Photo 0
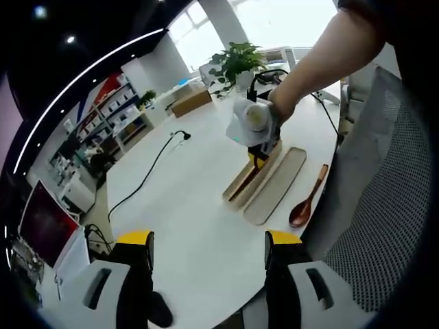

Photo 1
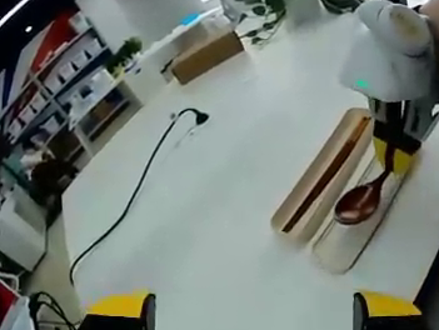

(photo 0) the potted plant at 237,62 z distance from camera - 31.3 in
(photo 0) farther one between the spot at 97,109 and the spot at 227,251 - the spot at 97,109
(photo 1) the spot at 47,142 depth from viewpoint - 174.2 in
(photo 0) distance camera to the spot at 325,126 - 14.9 in
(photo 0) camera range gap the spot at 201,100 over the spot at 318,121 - 21.9 in
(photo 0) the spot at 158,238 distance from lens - 13.5 in
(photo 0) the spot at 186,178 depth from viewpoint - 18.8 in
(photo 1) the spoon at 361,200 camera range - 9.9 in
